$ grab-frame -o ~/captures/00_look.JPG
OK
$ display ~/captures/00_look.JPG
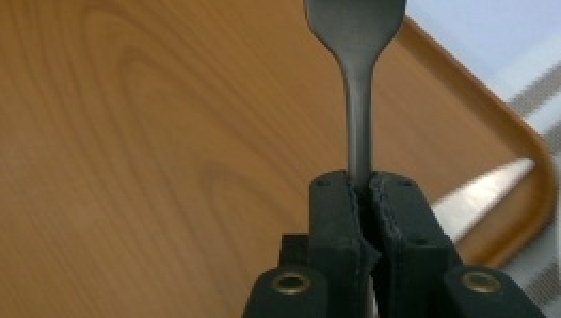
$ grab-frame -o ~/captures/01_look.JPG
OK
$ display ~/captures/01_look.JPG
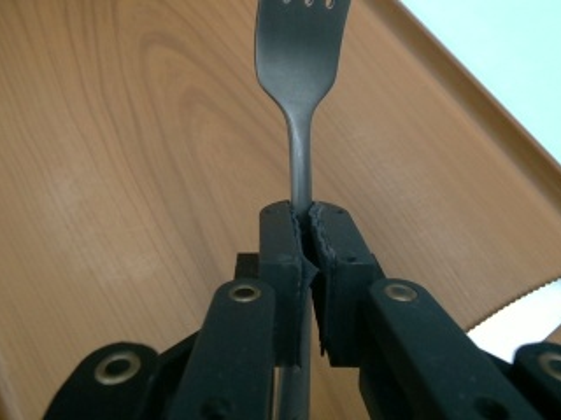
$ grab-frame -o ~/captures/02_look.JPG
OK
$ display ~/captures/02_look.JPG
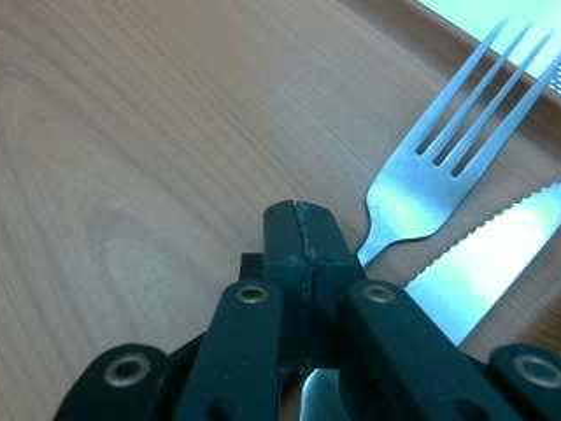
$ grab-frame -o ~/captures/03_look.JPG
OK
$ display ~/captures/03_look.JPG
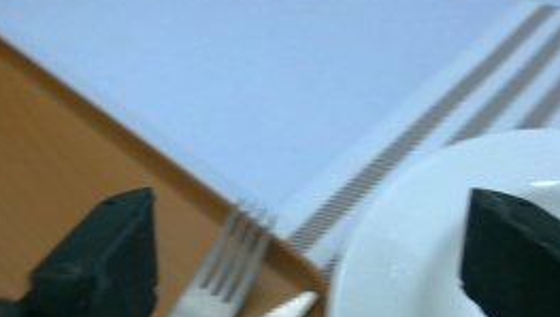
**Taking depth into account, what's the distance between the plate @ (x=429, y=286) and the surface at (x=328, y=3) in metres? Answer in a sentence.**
A straight line from the plate @ (x=429, y=286) to the surface at (x=328, y=3) would be 0.272 m long.

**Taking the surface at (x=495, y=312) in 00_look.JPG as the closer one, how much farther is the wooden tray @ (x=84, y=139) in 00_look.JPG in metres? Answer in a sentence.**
The distance from the camera to the wooden tray @ (x=84, y=139) in 00_look.JPG exceeds that to the surface at (x=495, y=312) in 00_look.JPG by 0.187 m.

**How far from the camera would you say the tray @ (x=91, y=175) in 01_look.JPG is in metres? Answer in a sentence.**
The camera is separated from the tray @ (x=91, y=175) in 01_look.JPG by 0.189 m.

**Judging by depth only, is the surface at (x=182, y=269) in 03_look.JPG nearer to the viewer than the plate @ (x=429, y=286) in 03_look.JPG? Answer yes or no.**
no

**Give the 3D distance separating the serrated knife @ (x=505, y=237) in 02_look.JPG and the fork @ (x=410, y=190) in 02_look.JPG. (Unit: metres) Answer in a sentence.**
The direct distance between the serrated knife @ (x=505, y=237) in 02_look.JPG and the fork @ (x=410, y=190) in 02_look.JPG works out to 0.027 m.

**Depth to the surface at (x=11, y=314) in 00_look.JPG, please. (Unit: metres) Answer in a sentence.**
The distance from the camera to the surface at (x=11, y=314) in 00_look.JPG is 0.215 m.

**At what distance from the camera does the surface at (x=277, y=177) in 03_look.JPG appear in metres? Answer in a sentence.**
The camera sees the surface at (x=277, y=177) in 03_look.JPG at a depth of 0.242 m.

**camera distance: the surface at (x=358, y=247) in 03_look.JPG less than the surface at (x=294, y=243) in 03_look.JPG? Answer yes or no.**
yes

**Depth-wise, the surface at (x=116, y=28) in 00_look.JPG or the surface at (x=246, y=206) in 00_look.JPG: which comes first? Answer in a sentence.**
Of the surface at (x=116, y=28) in 00_look.JPG and the surface at (x=246, y=206) in 00_look.JPG, the camera is closer to the surface at (x=246, y=206) in 00_look.JPG.

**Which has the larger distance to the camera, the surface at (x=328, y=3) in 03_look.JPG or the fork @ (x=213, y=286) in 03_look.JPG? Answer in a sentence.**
Of the surface at (x=328, y=3) in 03_look.JPG and the fork @ (x=213, y=286) in 03_look.JPG, the more remote from the camera is the surface at (x=328, y=3) in 03_look.JPG.

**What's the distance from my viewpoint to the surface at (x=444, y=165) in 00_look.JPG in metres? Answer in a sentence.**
The surface at (x=444, y=165) in 00_look.JPG sits 0.205 m from the camera.

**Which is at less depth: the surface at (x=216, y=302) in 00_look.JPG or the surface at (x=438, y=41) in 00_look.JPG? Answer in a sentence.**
Between the surface at (x=216, y=302) in 00_look.JPG and the surface at (x=438, y=41) in 00_look.JPG, the one that comes first in depth is the surface at (x=216, y=302) in 00_look.JPG.

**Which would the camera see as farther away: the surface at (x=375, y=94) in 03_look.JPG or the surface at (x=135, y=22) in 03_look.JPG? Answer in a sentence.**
For the surface at (x=375, y=94) in 03_look.JPG versus the surface at (x=135, y=22) in 03_look.JPG, the deeper object is the surface at (x=135, y=22) in 03_look.JPG.

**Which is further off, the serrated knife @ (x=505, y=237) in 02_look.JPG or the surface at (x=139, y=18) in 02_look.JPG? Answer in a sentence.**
Of the two, the serrated knife @ (x=505, y=237) in 02_look.JPG and the surface at (x=139, y=18) in 02_look.JPG, the farther is the surface at (x=139, y=18) in 02_look.JPG.

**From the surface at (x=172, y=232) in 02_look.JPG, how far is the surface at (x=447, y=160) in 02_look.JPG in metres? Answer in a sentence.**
Going straight from the surface at (x=172, y=232) in 02_look.JPG to the surface at (x=447, y=160) in 02_look.JPG covers 0.087 m.

